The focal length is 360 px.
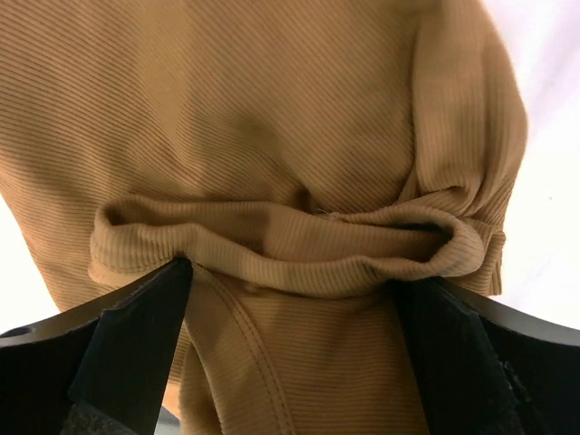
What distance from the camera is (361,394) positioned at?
113mm

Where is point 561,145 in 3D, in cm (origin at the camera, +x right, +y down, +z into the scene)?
(9.8, -2.8, 12.8)

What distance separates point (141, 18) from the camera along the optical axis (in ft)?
0.331

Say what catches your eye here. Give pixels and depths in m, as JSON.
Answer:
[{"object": "tan cloth", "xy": [272, 245], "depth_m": 0.122}]

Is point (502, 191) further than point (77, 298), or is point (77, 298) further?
point (77, 298)

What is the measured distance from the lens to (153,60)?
0.346ft

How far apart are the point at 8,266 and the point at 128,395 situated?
0.109m

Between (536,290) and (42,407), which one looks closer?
(42,407)

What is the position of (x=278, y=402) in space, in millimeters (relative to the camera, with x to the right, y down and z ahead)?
(-5, 55, 108)

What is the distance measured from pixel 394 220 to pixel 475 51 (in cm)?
5.3

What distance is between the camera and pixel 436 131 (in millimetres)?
107

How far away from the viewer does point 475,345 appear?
0.086 m

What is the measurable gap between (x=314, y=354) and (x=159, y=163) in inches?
3.22

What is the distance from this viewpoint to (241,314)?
120mm

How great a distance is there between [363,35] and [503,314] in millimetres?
84

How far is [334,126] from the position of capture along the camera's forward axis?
0.361ft

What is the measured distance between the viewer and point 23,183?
115 mm
